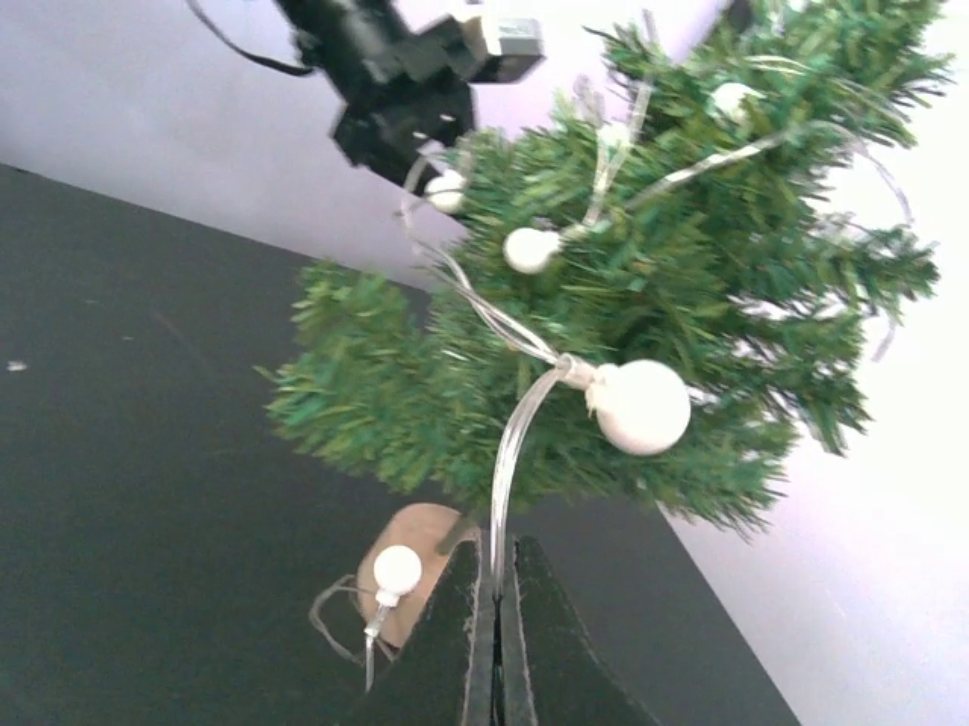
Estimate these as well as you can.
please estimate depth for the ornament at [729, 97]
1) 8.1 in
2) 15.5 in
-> 1)
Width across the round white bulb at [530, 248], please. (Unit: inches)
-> 0.7 in
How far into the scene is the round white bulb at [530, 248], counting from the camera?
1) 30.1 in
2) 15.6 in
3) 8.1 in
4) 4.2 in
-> 3)
